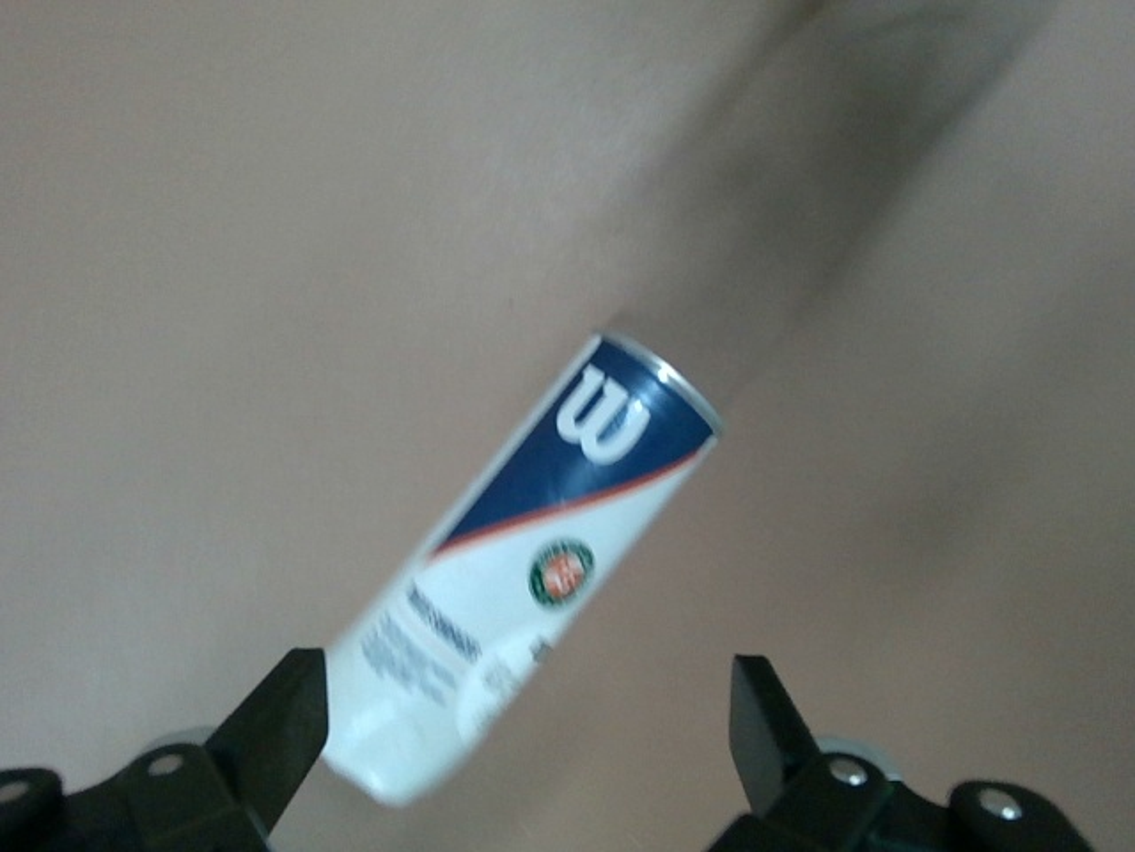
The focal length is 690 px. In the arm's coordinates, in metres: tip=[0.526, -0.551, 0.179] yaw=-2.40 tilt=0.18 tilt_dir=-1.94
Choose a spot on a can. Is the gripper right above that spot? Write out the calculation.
Can: pixel (463, 625)
Spot straight below the gripper: (502, 587)
Gap right in the image ~ -0.015 m
Gap up in the image ~ -0.015 m
Image right, in the arm's axes = (cos(yaw), sin(yaw)) = (cos(-2.40), sin(-2.40)) = (-0.737, -0.675)
Image up, in the arm's axes = (-sin(yaw), cos(yaw)) = (0.675, -0.737)
Move = gap right * image right + gap up * image up = -0.015 * (-0.737, -0.675) + (-0.015) * (0.675, -0.737) = (0.001, 0.021) m
Target = tip + move = (0.526, -0.551) + (0.001, 0.021) = (0.527, -0.530) m
Length of the move = sqrt(0.001**2 + 0.021**2) = 0.021 m
Lined up (within 0.02 m)? 0.021 >= 0.02, so no
